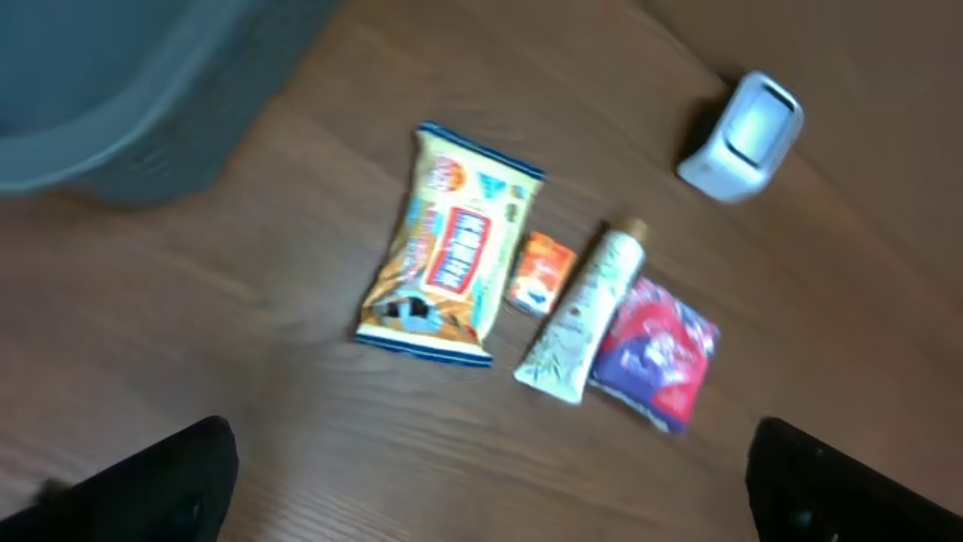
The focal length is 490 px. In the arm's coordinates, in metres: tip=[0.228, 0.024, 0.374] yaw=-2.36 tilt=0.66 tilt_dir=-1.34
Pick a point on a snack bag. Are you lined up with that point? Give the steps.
Snack bag: at (429, 307)
Where the gripper would land if it went straight down: (326, 343)
Offset right in the picture ≈ 0.094 m
Offset up in the picture ≈ 0.034 m
Picture right, in the arm's axes = (cos(yaw), sin(yaw)) = (cos(-2.36), sin(-2.36)) = (-0.710, -0.704)
Picture up, in the arm's axes = (-sin(yaw), cos(yaw)) = (0.704, -0.710)
Move = offset right × picture right + offset up × picture up = 0.094 × (-0.710, -0.704) + 0.034 × (0.704, -0.710) = (-0.043, -0.090) m
Goal = tip + move = (0.228, 0.024) + (-0.043, -0.090) = (0.185, -0.066) m
Distance to move = √((-0.043)² + (-0.090)²) = 0.100 m
Lined up (within 0.02 m)? 0.100 ≥ 0.02, so no
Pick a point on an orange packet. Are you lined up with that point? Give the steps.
Orange packet: at (546, 261)
Where the gripper would land if it went straight down: (326, 343)
Offset right in the picture ≈ 0.214 m
Offset up in the picture ≈ 0.084 m
Picture right, in the arm's axes = (cos(yaw), sin(yaw)) = (cos(-2.36), sin(-2.36)) = (-0.710, -0.704)
Picture up, in the arm's axes = (-sin(yaw), cos(yaw)) = (0.704, -0.710)
Move = offset right × picture right + offset up × picture up = 0.214 × (-0.710, -0.704) + 0.084 × (0.704, -0.710) = (-0.093, -0.210) m
Goal = tip + move = (0.228, 0.024) + (-0.093, -0.210) = (0.135, -0.186) m
Distance to move = √((-0.093)² + (-0.210)²) = 0.230 m
Lined up (within 0.02 m)? 0.230 ≥ 0.02, so no
